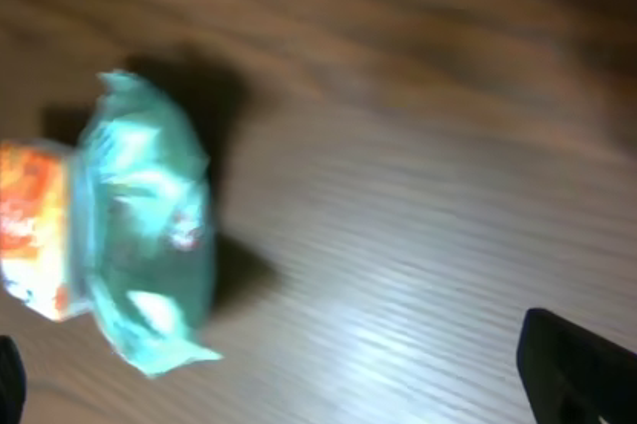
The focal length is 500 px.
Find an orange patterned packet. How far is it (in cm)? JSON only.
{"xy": [31, 166], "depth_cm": 21.3}
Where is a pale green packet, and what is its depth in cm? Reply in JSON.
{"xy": [146, 260], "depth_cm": 18.5}
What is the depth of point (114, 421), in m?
0.26
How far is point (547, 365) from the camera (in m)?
0.09
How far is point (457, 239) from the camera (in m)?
0.16
